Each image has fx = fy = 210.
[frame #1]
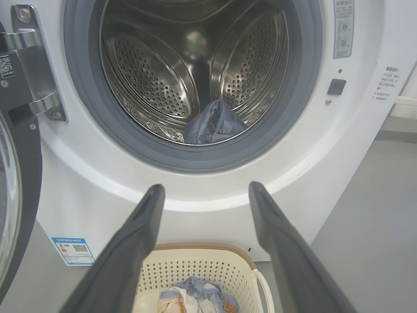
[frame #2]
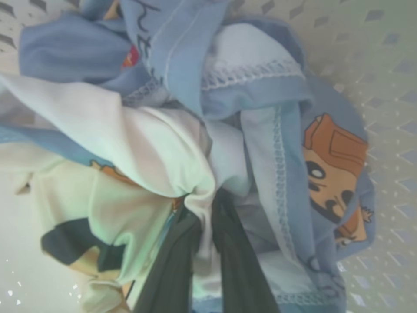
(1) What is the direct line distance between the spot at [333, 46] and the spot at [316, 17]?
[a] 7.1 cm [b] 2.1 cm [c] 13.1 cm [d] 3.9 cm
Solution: b
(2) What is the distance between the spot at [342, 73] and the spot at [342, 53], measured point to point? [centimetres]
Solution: 1.3 cm
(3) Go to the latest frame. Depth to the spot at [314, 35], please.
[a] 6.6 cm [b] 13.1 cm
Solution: b
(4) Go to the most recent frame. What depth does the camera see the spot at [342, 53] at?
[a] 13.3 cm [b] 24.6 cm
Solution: a
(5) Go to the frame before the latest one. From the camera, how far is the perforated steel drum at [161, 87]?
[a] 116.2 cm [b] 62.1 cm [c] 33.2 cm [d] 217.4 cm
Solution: b
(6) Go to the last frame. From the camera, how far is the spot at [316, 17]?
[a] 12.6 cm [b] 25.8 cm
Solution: a
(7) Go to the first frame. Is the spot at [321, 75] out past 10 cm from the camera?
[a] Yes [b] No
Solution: a
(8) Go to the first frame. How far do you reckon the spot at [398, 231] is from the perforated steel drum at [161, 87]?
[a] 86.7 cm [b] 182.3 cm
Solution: a
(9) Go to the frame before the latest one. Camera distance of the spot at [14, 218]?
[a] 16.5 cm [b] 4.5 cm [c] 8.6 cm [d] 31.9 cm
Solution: a
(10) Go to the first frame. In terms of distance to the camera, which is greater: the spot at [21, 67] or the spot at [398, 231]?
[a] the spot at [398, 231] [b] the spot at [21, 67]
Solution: a
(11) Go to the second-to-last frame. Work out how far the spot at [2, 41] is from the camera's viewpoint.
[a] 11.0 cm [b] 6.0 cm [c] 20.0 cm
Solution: c
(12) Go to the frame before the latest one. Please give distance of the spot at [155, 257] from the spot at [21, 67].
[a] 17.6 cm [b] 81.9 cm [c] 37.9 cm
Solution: c
